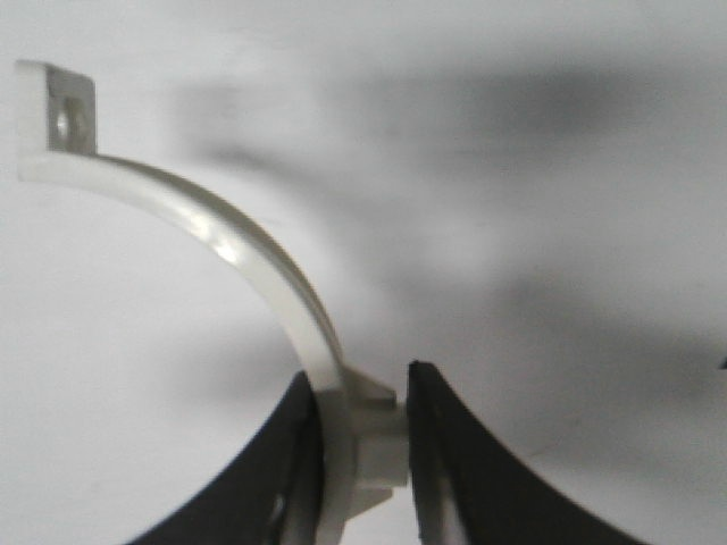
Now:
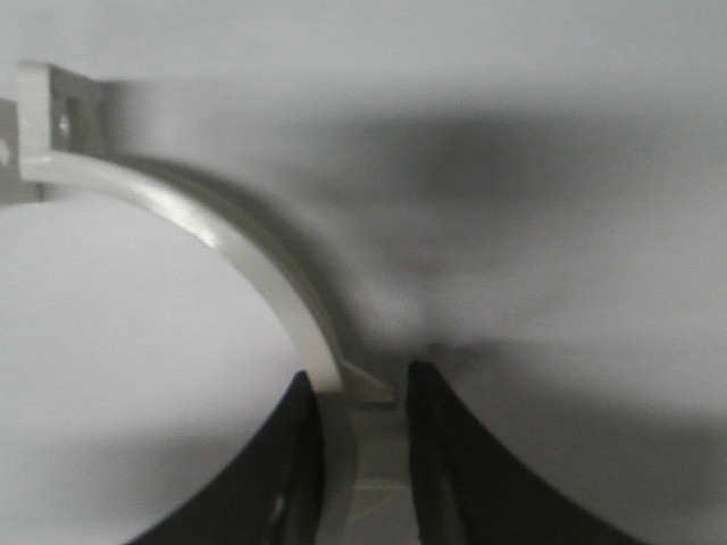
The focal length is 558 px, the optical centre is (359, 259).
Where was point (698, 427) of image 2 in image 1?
out of view
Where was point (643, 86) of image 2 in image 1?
out of view
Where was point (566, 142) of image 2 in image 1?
out of view
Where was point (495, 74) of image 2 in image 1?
out of view
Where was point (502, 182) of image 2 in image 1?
out of view
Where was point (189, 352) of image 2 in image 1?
out of view
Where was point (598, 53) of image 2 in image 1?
out of view
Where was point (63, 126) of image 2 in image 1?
moved
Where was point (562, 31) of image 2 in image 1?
out of view
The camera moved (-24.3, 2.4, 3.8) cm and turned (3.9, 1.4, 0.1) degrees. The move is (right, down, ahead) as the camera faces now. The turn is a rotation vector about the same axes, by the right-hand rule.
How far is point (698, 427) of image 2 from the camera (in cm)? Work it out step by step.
Same point in image 1: out of view, so can't triangulate
Depth by eye ≈ 12.7 cm
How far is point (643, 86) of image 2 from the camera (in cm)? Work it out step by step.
Same point in image 1: out of view, so can't triangulate
Depth by eye ≈ 11.8 cm
